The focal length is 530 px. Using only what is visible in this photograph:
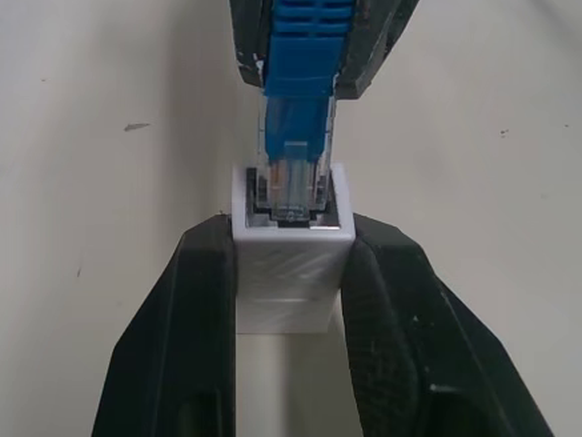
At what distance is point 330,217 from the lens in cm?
9.0

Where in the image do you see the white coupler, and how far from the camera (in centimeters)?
[289,261], 9.1 centimeters

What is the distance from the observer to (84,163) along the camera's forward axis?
0.14m

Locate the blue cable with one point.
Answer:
(306,7)

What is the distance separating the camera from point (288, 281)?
0.10 metres

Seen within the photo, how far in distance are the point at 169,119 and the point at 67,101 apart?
0.106 ft

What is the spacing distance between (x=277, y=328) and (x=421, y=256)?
0.127 ft

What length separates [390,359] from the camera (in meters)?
0.07

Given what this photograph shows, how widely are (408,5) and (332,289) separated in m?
0.05

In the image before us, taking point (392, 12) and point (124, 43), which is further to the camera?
point (124, 43)

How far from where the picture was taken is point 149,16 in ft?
0.59

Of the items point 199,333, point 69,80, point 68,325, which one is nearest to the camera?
point 199,333

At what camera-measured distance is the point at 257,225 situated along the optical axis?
89 mm

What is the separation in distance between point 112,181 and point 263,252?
63 mm

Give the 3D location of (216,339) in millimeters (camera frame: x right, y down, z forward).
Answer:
(-9, 15, 66)

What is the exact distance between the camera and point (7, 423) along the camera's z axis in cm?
9.7

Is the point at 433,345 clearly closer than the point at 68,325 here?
Yes

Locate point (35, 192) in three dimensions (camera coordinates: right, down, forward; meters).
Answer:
(-0.065, -0.007, 0.129)

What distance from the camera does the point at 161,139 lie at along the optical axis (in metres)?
0.14
